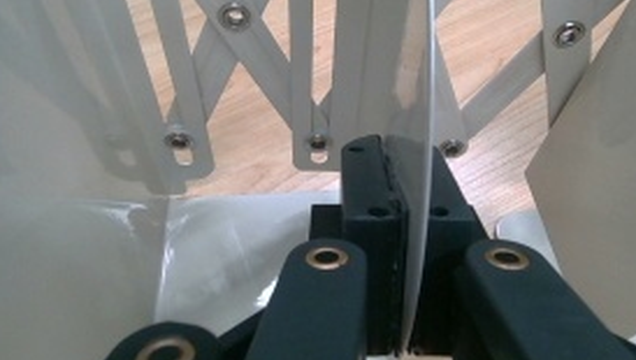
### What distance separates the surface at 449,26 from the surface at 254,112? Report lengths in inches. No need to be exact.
roughly 5 inches

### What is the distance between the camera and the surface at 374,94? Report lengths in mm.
roughly 138 millimeters

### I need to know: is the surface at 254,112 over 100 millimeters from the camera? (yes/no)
yes

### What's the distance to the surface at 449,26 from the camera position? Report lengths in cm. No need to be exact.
roughly 29 centimeters

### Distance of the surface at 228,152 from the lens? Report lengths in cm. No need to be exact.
roughly 24 centimeters

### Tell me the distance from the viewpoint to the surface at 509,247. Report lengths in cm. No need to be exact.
roughly 8 centimeters

